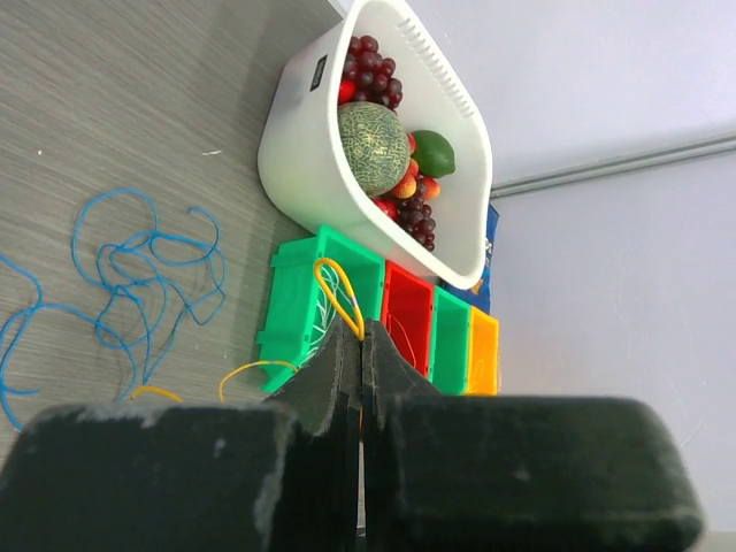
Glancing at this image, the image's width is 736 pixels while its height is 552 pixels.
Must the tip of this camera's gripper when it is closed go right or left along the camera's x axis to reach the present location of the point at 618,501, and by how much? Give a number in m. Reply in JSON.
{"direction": "right", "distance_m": 0.020}

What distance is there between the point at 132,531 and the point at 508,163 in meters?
1.069

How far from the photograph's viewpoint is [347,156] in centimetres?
51.4

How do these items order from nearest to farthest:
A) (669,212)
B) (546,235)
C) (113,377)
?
(113,377)
(669,212)
(546,235)

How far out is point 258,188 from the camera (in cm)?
51.7

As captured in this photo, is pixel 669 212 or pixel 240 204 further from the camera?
pixel 669 212

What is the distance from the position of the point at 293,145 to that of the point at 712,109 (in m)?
0.770

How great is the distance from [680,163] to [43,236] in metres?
1.035

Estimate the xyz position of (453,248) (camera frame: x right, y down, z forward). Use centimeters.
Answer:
(12.5, -4.4, 66.8)

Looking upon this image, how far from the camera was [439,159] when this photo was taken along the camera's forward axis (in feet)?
2.215

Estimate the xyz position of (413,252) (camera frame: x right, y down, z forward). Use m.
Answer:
(0.048, -0.028, 0.494)

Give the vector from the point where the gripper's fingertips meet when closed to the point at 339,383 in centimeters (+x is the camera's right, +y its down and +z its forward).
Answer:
(-0.3, 0.3, -5.6)

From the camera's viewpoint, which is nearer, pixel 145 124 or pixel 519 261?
pixel 145 124

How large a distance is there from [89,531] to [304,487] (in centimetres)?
2.2

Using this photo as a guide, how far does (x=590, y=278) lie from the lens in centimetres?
90.2

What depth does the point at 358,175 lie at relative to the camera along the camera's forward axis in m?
0.523

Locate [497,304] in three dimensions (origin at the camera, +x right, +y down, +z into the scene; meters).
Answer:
(0.285, 0.057, 1.002)

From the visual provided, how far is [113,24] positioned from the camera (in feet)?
1.324

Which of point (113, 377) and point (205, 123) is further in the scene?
point (205, 123)

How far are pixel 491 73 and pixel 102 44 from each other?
0.608 metres

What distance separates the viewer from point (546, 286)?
37.42 inches

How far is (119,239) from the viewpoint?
1.282ft

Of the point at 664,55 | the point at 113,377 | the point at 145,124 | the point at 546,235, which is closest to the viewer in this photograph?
the point at 113,377

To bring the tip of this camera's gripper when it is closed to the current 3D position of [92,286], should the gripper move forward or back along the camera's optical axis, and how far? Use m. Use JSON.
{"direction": "forward", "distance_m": 0.222}

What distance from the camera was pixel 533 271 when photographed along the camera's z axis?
97.9cm

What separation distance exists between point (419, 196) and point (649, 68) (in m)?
0.445

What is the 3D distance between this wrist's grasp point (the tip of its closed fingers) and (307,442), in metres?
0.106
